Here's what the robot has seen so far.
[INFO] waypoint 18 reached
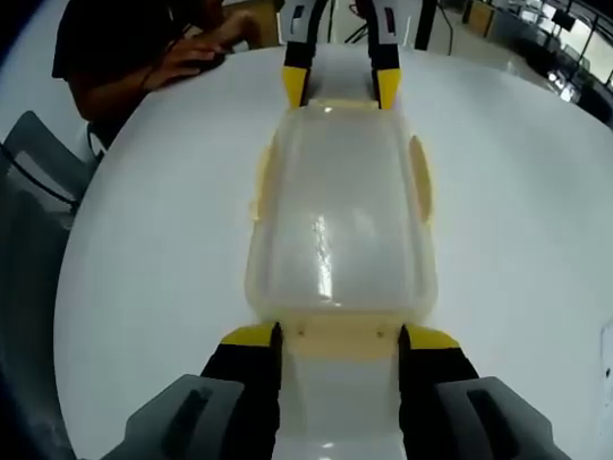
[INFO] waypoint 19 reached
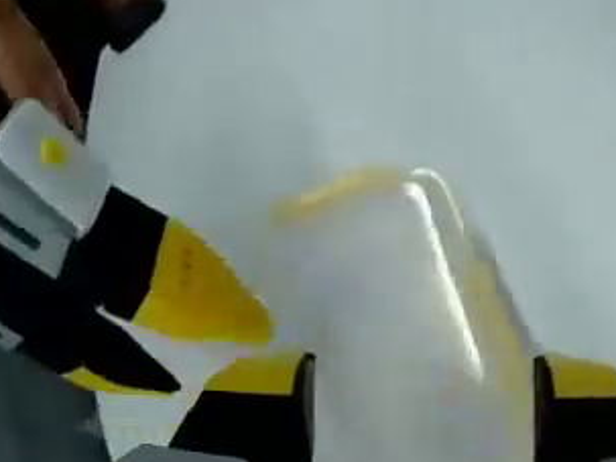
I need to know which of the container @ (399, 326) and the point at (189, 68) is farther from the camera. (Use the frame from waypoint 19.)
Measured from the camera, the farther of the container @ (399, 326) and the point at (189, 68) is the point at (189, 68).
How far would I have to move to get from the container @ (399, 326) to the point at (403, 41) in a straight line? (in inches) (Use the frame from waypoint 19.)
The straight-line distance between the container @ (399, 326) and the point at (403, 41) is 8.3 inches.
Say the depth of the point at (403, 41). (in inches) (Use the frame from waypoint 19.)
The camera is separated from the point at (403, 41) by 11.9 inches.
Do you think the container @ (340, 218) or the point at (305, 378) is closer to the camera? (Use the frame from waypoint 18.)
Of the container @ (340, 218) and the point at (305, 378), the lower depth value goes to the point at (305, 378).
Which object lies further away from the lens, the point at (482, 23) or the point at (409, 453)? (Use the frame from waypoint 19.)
Of the point at (482, 23) and the point at (409, 453), the one with the larger depth is the point at (482, 23).
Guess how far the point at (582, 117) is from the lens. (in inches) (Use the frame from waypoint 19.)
The distance from the camera to the point at (582, 117) is 8.7 inches.
